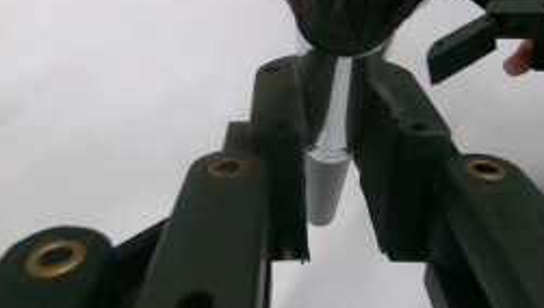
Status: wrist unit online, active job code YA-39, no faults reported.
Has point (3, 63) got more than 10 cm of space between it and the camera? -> yes
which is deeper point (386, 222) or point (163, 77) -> point (163, 77)
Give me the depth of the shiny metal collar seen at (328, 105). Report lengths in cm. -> 10
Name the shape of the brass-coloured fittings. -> round rings
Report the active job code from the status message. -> YA-39
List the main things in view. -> dark gripper jaws, a brush, part of another dark device, a fingertip
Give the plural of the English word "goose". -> geese
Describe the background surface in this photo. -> plain, whitish surface
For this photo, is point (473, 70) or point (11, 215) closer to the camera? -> point (11, 215)
